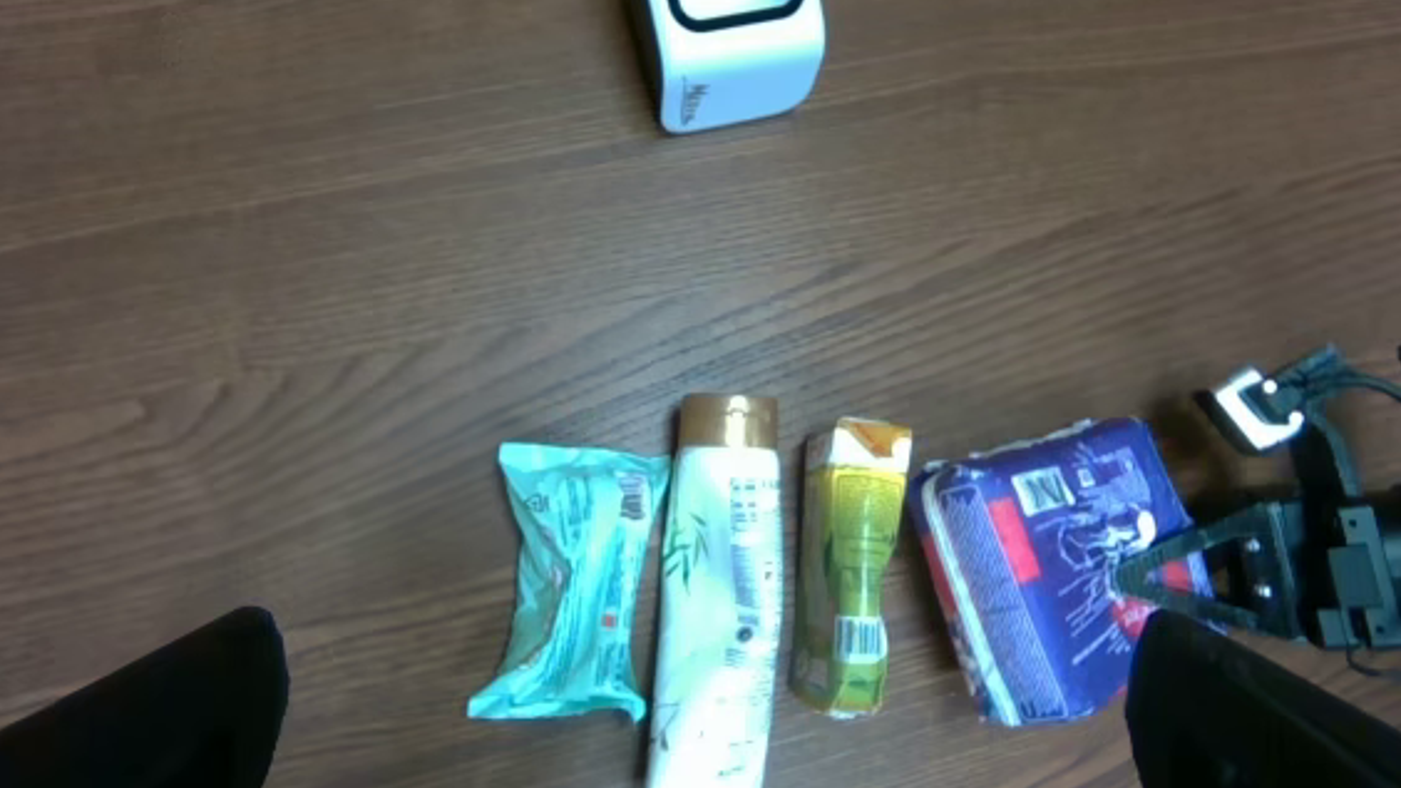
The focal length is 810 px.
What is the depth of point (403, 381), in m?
0.410
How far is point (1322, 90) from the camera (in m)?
0.533
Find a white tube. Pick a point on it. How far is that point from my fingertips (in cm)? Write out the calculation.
Where the fingertips would meet: pixel (686, 656), depth ≈ 9.5 cm
White tube: pixel (721, 592), depth ≈ 37.0 cm
Forward = object depth - fingertip depth = 37.0 - 9.5 = 27.5 cm
Right of the fingertips ≈ 1.3 cm
Down from the fingertips ≈ 6.8 cm
Distance = sqrt(forward^2 + right^2 + down^2) = sqrt(27.5^2 + 1.3^2 + 6.8^2) = 28.4 cm
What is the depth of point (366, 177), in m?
0.428
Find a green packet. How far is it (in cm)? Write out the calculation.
Pixel: (582, 490)
Edge pixels: (556, 713), (583, 449)
Span in the image = sqrt((583 - 556)^2 + (713 - 449)^2) = 265 px
Physical span ≈ 12.1 cm
Distance = focal length * physical span / span in the image = 810 * 12.1 / 265 = 37.0 cm
